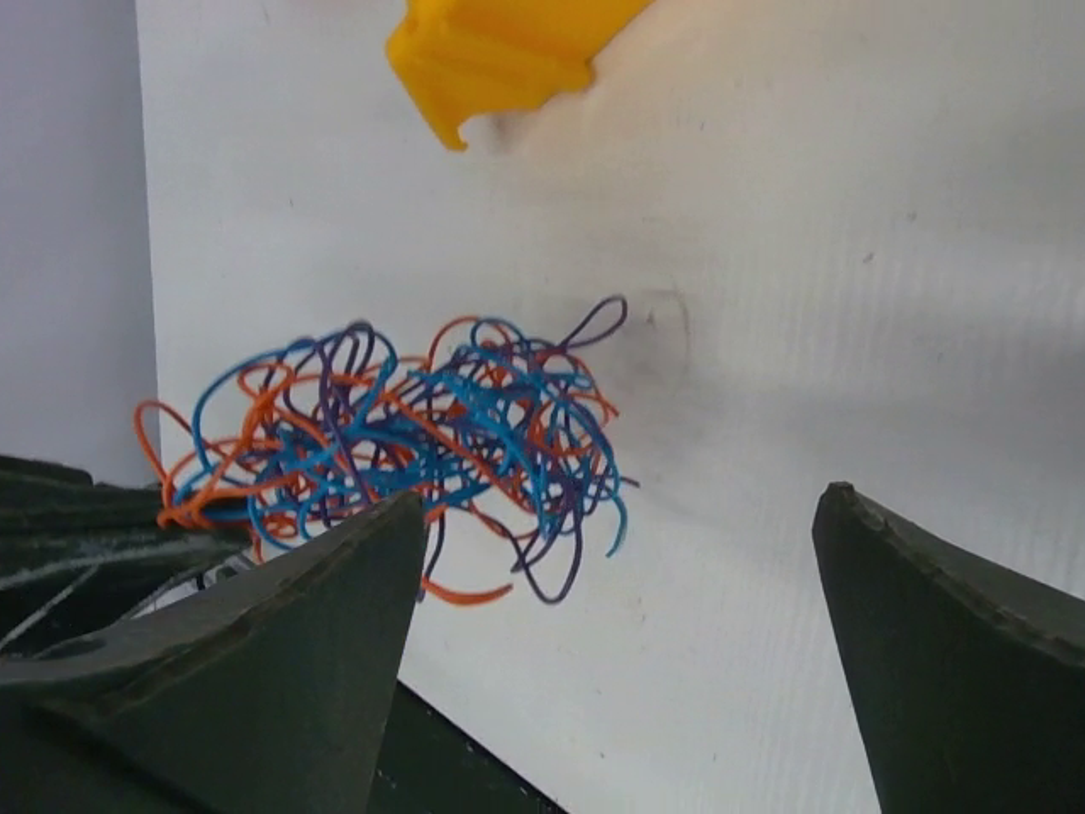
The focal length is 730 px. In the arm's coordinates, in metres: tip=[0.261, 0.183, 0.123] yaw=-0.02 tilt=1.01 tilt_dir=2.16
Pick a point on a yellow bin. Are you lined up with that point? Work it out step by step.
Yellow bin: pixel (489, 55)
Going straight down, the gripper lands at: (846, 431)
Gap right in the image ≈ -0.105 m
Gap up in the image ≈ 0.124 m
Image right, in the arm's axes = (cos(yaw), sin(yaw)) = (cos(-0.02), sin(-0.02)) = (1.000, -0.020)
Image up, in the arm's axes = (-sin(yaw), cos(yaw)) = (0.020, 1.000)
Move = gap right · image right + gap up · image up = -0.105 · (1.000, -0.020) + 0.124 · (0.020, 1.000) = (-0.103, 0.126) m
New position = tip + move = (0.261, 0.183) + (-0.103, 0.126) = (0.158, 0.309) m
Length of the move = √((-0.103)² + 0.126²) = 0.163 m
Lined up (within 0.02 m)? 0.163 ≥ 0.02, so no
